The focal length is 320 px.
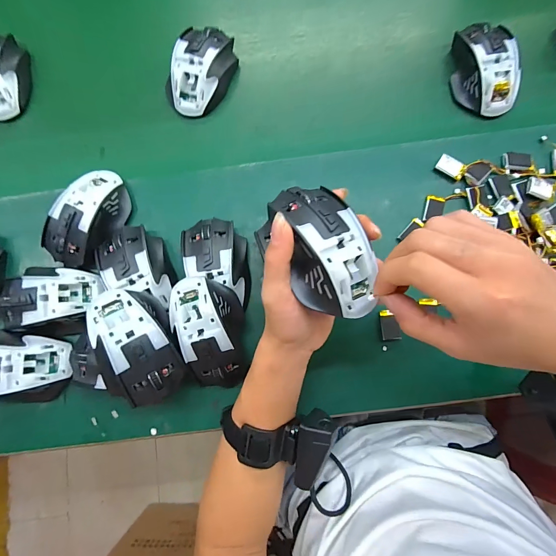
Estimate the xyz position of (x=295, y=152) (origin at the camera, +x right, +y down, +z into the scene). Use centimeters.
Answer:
(2.1, -15.5, 39.9)

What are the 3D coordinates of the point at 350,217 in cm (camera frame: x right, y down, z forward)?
(5.6, -4.7, 25.1)

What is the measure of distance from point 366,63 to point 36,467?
4.870ft

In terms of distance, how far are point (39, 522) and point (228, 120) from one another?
56.21 inches

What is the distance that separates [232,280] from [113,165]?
0.223m

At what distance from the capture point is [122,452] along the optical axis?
1102 millimetres

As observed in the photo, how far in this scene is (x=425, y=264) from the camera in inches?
7.28

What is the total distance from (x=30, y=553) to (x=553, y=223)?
1.657 m

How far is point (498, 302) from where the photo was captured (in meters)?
0.164

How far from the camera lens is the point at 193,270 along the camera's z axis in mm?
341

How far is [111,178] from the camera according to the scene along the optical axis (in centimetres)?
38.3

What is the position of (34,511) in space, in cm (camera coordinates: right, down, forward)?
(-81.7, 78.6, 109.0)

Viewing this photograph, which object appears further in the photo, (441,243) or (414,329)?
(414,329)

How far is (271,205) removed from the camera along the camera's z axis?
26.2 cm

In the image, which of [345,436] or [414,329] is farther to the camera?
[345,436]

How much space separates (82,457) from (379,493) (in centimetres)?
115.7

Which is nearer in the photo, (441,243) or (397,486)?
(441,243)

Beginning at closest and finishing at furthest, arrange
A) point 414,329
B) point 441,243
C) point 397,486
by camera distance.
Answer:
point 441,243
point 414,329
point 397,486

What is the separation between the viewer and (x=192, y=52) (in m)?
0.389

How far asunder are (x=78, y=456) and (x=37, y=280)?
1.054 metres

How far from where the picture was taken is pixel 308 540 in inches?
14.42

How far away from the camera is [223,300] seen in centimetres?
32.5

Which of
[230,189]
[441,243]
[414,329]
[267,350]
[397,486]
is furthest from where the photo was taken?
[230,189]
